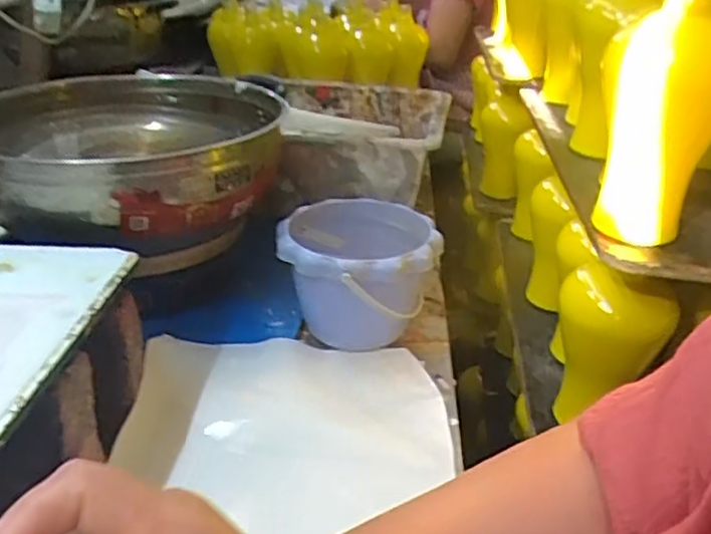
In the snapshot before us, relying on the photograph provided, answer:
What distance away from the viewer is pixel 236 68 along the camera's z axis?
176.8cm

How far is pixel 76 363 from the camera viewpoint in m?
0.46

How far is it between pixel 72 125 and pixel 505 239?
70.3cm

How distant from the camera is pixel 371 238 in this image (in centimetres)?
73.5

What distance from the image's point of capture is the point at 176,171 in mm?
582

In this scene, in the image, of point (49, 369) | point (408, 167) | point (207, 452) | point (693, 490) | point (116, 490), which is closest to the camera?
point (116, 490)

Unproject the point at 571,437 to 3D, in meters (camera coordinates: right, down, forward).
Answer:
(0.122, 0.096, 0.381)

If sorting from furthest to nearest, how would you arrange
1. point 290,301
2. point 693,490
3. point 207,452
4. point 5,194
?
point 290,301 → point 5,194 → point 207,452 → point 693,490

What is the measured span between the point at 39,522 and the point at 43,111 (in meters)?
0.70

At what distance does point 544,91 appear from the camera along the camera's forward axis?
101.6cm

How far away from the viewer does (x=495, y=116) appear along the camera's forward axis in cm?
121.2

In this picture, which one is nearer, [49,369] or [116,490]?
[116,490]

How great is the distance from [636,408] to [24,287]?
42.0cm

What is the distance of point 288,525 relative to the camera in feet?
1.62

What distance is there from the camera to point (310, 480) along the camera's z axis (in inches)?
19.98

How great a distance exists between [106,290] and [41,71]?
77.8 centimetres

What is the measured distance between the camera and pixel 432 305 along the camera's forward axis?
76.7 centimetres

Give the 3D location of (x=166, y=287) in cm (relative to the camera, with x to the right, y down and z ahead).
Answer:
(-19.2, 2.1, 68.8)

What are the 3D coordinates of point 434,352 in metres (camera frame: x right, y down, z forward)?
(0.080, 0.087, 0.684)

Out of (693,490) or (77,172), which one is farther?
(77,172)

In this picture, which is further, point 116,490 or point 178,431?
point 178,431

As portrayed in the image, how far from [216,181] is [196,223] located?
4.7cm

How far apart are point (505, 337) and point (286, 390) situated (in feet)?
2.49
